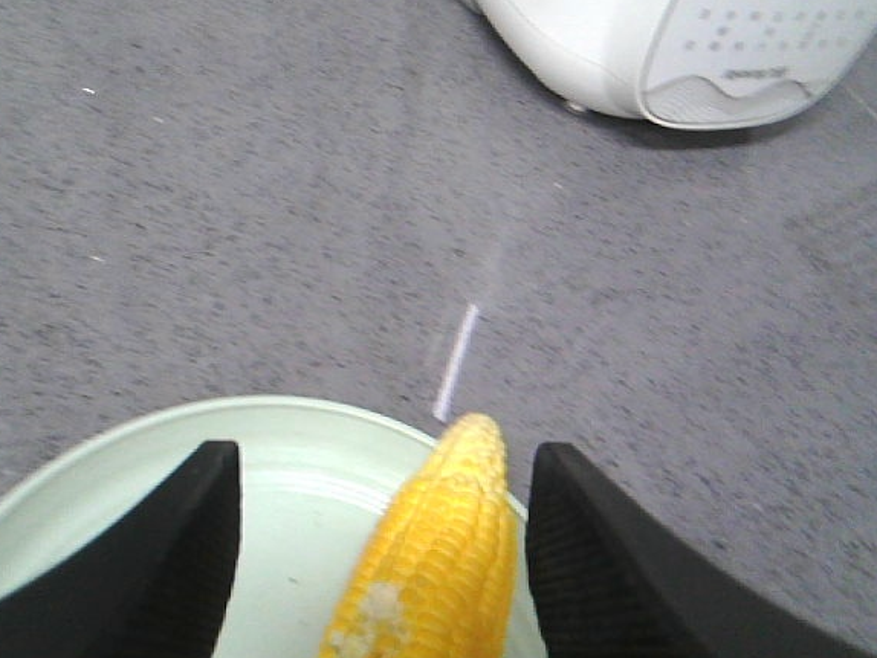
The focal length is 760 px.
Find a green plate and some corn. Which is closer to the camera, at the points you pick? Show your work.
Green plate: at (326, 463), depth: about 24.8 cm
Corn: at (417, 626), depth: about 17.3 cm
Depths: 17.3 < 24.8
Answer: corn
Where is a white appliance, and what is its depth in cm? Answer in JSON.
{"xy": [676, 46], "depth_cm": 37.7}
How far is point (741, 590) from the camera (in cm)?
7.9
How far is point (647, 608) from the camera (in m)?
0.07
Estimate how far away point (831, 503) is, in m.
0.31
